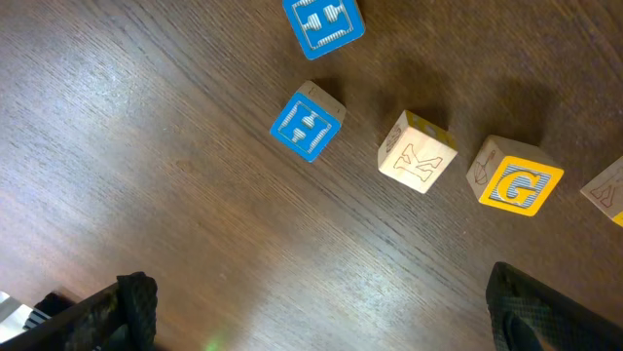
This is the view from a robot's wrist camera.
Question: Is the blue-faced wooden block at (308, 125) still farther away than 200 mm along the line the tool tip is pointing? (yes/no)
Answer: No

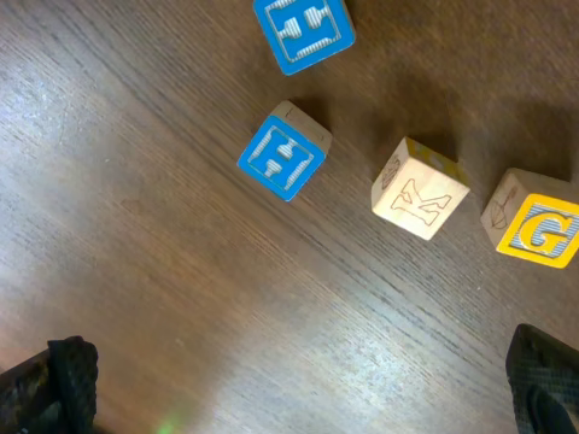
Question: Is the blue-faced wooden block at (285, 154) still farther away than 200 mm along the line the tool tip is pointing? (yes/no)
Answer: No

